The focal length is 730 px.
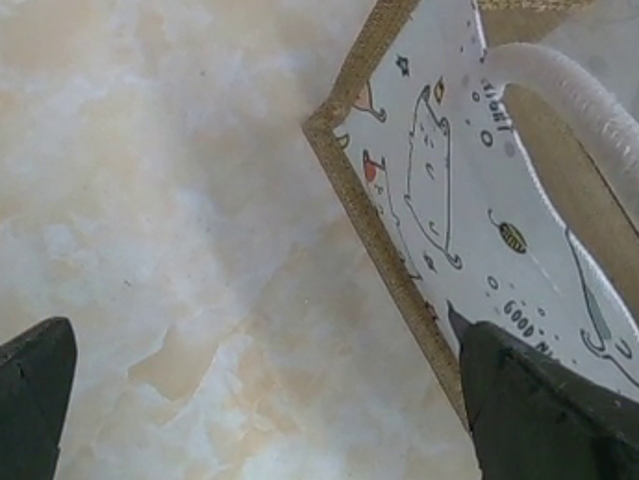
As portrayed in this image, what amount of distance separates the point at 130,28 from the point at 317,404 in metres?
0.205

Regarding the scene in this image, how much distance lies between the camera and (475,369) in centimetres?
14.0

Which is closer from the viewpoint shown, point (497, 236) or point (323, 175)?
point (497, 236)

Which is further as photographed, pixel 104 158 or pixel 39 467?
pixel 104 158

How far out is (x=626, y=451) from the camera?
0.276 feet

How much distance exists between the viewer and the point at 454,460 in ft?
1.114

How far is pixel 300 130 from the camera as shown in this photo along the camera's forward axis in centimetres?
36.1

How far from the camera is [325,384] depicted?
0.336 meters

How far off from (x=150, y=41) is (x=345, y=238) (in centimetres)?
13.7

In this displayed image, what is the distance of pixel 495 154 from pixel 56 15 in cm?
24.0

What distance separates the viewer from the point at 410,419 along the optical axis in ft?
1.115

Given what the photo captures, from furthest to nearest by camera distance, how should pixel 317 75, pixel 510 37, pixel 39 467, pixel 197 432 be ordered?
pixel 317 75 > pixel 197 432 > pixel 510 37 > pixel 39 467

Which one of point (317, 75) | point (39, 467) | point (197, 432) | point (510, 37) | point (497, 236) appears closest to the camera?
point (39, 467)

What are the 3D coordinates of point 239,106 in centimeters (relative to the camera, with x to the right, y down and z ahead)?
(-4.0, -6.6, 35.7)

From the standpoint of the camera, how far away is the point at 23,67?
0.341 meters

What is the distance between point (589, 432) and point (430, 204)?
0.613ft

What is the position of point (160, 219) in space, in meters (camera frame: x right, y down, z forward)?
(-0.075, -0.010, 0.337)

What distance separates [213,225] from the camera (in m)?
0.342

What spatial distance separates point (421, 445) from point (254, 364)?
86 mm

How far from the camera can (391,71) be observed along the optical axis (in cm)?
26.6

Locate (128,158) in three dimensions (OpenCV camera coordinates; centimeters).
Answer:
(-9.1, -3.9, 34.1)

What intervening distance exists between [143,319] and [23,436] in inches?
8.36

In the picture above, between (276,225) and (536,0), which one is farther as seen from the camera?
(276,225)
